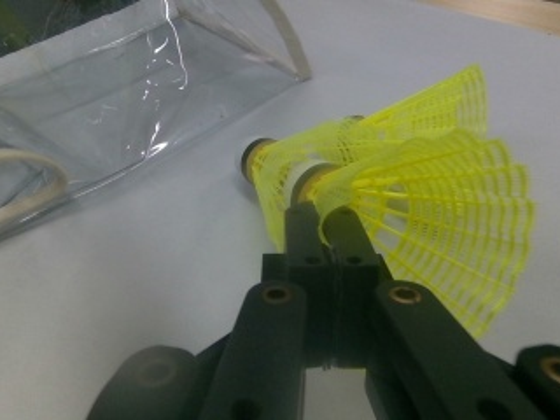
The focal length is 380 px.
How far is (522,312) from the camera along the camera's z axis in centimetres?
14.3

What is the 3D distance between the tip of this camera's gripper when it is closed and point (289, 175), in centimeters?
5.3

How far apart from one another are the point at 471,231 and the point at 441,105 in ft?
0.203

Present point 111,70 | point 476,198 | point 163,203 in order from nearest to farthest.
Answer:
1. point 476,198
2. point 163,203
3. point 111,70

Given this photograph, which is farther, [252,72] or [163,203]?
[252,72]

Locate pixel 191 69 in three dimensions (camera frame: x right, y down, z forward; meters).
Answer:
(-0.073, -0.116, 0.313)

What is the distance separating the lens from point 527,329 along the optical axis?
0.459 feet

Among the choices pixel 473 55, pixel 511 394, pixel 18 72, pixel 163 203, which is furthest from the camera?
pixel 18 72

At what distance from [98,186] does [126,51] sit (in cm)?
18.6

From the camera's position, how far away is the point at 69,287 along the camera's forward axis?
7.31 inches

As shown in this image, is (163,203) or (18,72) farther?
(18,72)

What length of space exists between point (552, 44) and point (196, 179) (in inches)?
10.21

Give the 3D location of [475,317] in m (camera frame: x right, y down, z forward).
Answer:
(0.068, 0.038, 0.132)

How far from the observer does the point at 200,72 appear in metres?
0.307

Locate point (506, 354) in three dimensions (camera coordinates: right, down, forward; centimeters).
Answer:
(7.9, 5.0, 13.0)

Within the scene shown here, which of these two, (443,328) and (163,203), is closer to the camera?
(443,328)

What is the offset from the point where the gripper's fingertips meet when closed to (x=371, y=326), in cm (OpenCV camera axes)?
(0.9, 1.7, -3.5)

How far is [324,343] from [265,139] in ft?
0.447

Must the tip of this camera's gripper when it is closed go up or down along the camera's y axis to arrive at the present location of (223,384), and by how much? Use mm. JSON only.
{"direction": "down", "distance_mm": 17}

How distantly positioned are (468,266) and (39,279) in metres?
0.198

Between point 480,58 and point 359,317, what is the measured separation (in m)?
0.257

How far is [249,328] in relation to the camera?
0.203 feet

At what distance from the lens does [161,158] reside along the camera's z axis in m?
0.242

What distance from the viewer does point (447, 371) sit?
5.1cm

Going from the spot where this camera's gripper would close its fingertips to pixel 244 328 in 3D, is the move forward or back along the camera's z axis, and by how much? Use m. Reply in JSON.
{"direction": "back", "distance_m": 0.050}

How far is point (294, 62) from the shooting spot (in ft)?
0.883

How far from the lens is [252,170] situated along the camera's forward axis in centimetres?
19.5
